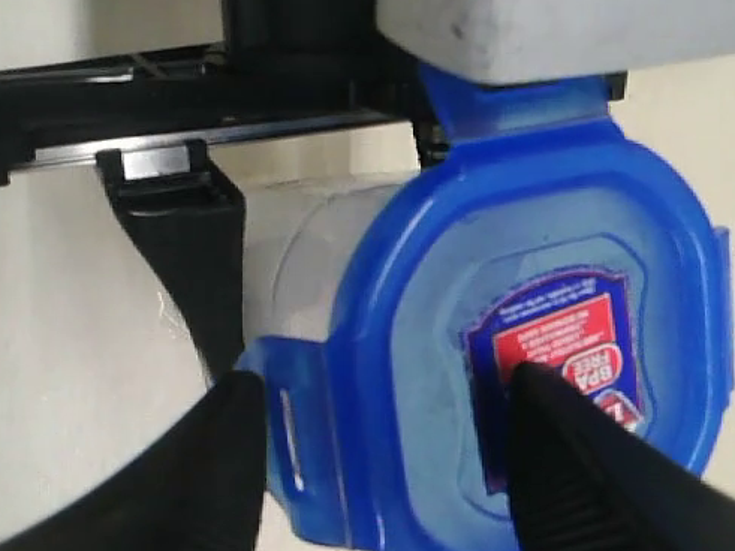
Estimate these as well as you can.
Estimate, in the real 3D scene, the distance from the round blue plastic lid at x=557, y=249 to point x=153, y=277. Report lengths in millimetres. Leave out the unit.

147

Estimate, in the real 3D scene, the distance from point x=635, y=419 to point x=562, y=235. Report lengths in millimetres. Leave out the unit.

39

Estimate, in the real 3D scene, the distance from point x=114, y=87 to point x=539, y=466. Report lengths in millimetres. Leave out the unit.

91

Estimate, in the real 3D scene, the distance from point x=593, y=35 to point x=629, y=538. Report lengths in millimetres. Leave out the unit.

64

what is distance of point x=114, y=87 to the camera
Report lengths in millimetres. Leave out the unit.

125

What's the depth to point x=153, y=277 in millimetres? Leave out the unit.

231

From the camera's point of view, is point x=593, y=35 or point x=629, y=538 farther away?

point x=593, y=35

What distance is the round blue plastic lid at x=557, y=249 from the camera at in millimetres? Leave out the unit.

121

